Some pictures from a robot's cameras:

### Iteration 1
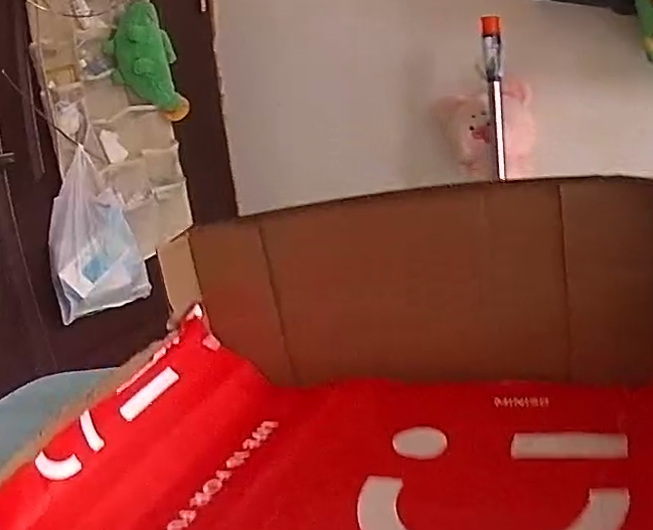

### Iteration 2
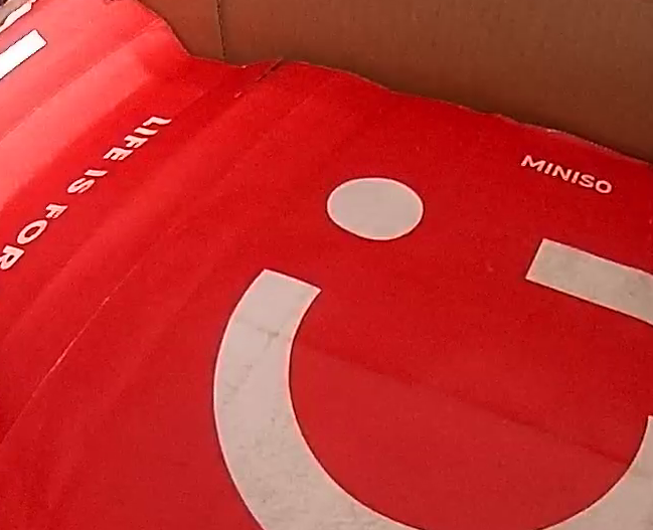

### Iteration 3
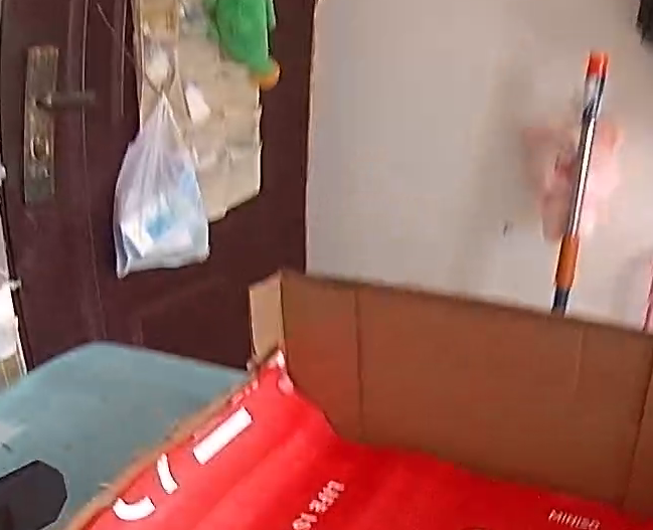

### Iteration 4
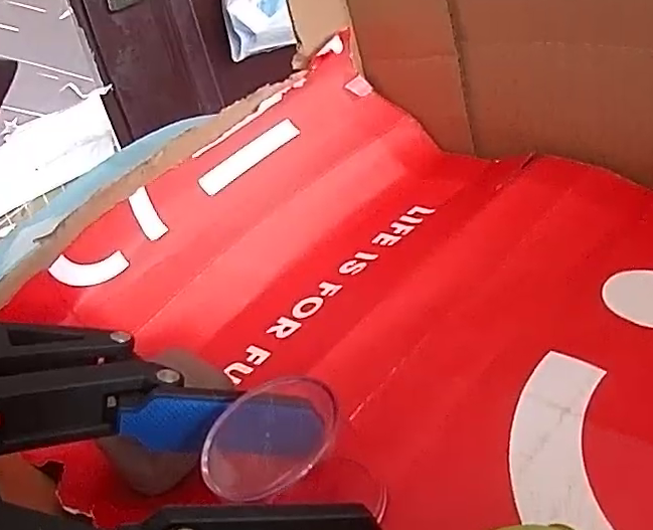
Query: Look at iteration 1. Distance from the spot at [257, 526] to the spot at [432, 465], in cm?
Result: Straight line: 10 centimeters.
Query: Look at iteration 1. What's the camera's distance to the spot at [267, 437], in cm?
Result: It's about 40 centimeters away.
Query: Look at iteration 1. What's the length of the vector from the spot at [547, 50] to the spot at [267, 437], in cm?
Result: Straight line: 101 centimeters.
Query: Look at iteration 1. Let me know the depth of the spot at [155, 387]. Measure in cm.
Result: I'd say 43 centimeters.
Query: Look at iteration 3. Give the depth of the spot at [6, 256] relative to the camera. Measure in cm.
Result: The spot at [6, 256] sits about 89 centimeters away.
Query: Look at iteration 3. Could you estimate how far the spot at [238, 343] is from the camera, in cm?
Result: Depth: 147 centimeters.
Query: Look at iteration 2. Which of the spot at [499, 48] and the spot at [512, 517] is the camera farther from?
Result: The spot at [499, 48] is more distant.
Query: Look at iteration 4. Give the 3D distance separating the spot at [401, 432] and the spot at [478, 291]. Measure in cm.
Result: The distance is about 7 centimeters.
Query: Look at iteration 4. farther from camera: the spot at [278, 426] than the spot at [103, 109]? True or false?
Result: false
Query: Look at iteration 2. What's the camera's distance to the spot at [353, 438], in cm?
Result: I'd say 15 centimeters.
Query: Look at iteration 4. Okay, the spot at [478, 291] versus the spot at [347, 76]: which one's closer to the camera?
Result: The closer one is the spot at [478, 291].
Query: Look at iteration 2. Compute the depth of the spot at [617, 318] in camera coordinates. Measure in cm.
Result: Looks like 17 centimeters.
